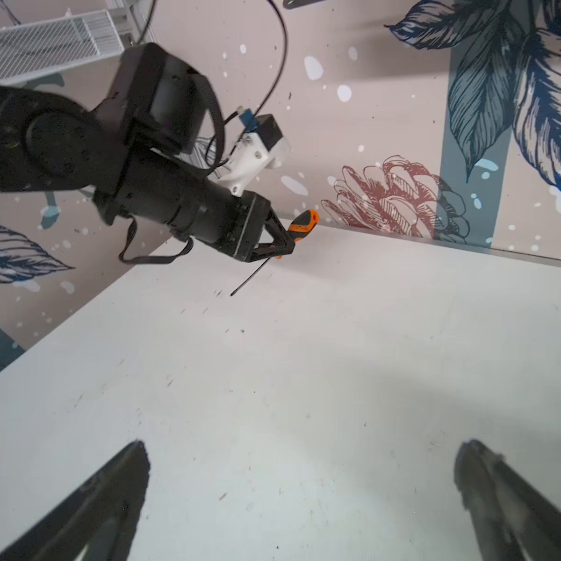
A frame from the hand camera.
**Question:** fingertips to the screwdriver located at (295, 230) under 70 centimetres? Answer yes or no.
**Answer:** yes

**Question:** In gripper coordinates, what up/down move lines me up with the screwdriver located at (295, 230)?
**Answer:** down 4.7 centimetres

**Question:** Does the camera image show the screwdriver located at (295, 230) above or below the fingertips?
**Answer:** above

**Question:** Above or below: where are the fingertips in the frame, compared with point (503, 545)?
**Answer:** above

